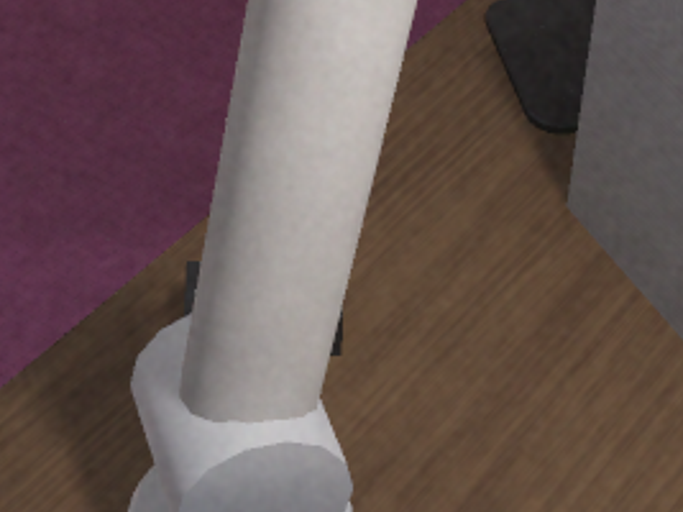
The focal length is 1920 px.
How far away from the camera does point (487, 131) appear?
4.739 ft

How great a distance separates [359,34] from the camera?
34.02 inches

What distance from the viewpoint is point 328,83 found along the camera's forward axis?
87.8cm

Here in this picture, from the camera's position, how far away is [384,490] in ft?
3.868

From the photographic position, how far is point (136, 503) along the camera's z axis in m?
1.121

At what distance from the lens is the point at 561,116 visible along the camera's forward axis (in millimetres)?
1445

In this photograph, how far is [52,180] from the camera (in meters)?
2.703

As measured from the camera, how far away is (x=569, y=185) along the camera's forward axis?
140.1 cm
